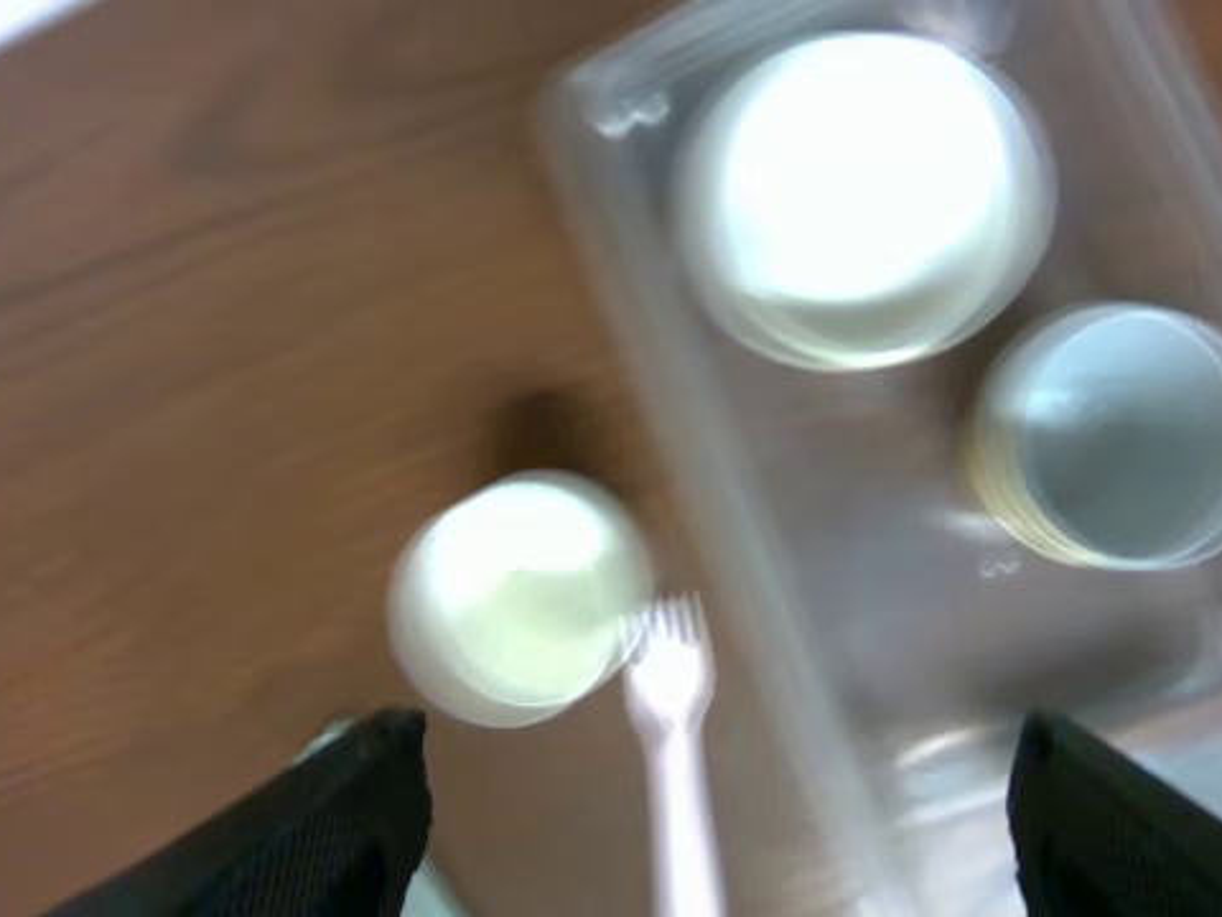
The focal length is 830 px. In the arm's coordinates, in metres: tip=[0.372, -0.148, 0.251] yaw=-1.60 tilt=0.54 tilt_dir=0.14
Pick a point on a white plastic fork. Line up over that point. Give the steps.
White plastic fork: pixel (668, 666)
Going straight down, the gripper lands at: (762, 585)
Gap right in the picture ~ -0.039 m
Gap up in the picture ~ -0.034 m
Picture right, in the arm's axes = (cos(yaw), sin(yaw)) = (cos(-1.60), sin(-1.60)) = (-0.029, -1.000)
Picture up, in the arm's axes = (-sin(yaw), cos(yaw)) = (1.000, -0.029)
Move = gap right * picture right + gap up * picture up = -0.039 * (-0.029, -1.000) + (-0.034) * (1.000, -0.029) = (-0.033, 0.040) m
Target = tip + move = (0.372, -0.148) + (-0.033, 0.040) = (0.339, -0.108) m
Length of the move = sqrt((-0.033)**2 + 0.040**2) = 0.052 m
Lined up to begin with (within 0.02 m)? 0.052 >= 0.02, so no
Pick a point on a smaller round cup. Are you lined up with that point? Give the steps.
Smaller round cup: pixel (1126, 449)
Going straight down, the gripper lands at: (762, 585)
Gap right in the picture ~ 0.112 m
Gap up in the picture ~ 0.050 m
Picture right, in the arm's axes = (cos(yaw), sin(yaw)) = (cos(-1.60), sin(-1.60)) = (-0.029, -1.000)
Picture up, in the arm's axes = (-sin(yaw), cos(yaw)) = (1.000, -0.029)
Move = gap right * picture right + gap up * picture up = 0.112 * (-0.029, -1.000) + 0.050 * (1.000, -0.029) = (0.047, -0.113) m
Target = tip + move = (0.372, -0.148) + (0.047, -0.113) = (0.419, -0.261) m
Length of the move = sqrt(0.047**2 + (-0.113)**2) = 0.122 m
Lined up (within 0.02 m)? 0.122 >= 0.02, so no
